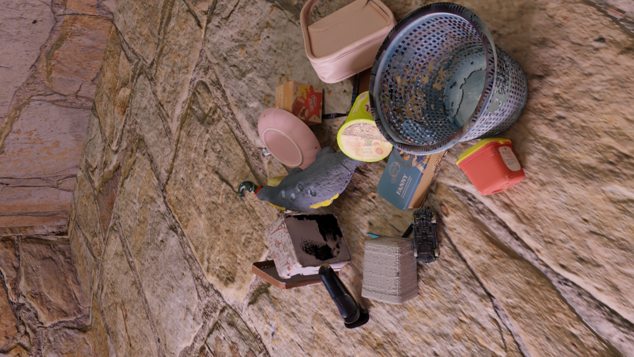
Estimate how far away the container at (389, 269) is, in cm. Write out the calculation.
Edge pixels: (390, 236), (390, 303)
Real size across the view ~ 13.4 cm
Apparent size = 303 - 236 = 67 px
Focal length ~ 450 px
Depth = focal length * real size / apparent size = 450 * 13.4 / 67 = 90.0 cm
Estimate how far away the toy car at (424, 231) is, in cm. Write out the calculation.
Edge pixels: (422, 208), (428, 263)
Real size across the view ~ 10.8 cm
Apparent size = sqrt((428 - 422)**2 + (263 - 208)**2) = 55 px
Depth = focal length * real size / apparent size = 450 * 10.8 / 55 = 88.4 cm
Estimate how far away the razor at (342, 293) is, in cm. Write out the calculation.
Edge pixels: (327, 264), (359, 326)
Real size across the view ~ 15.3 cm
Apparent size = sqrt((359 - 327)**2 + (326 - 264)**2) = 70 px
Depth = focal length * real size / apparent size = 450 * 15.3 / 70 = 98.4 cm
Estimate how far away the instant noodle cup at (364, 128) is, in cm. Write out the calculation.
Edge pixels: (357, 96), (385, 157)
Real size across the view ~ 13.9 cm
Apparent size = sqrt((385 - 357)**2 + (157 - 96)**2) = 67 px
Depth = focal length * real size / apparent size = 450 * 13.9 / 67 = 93.4 cm
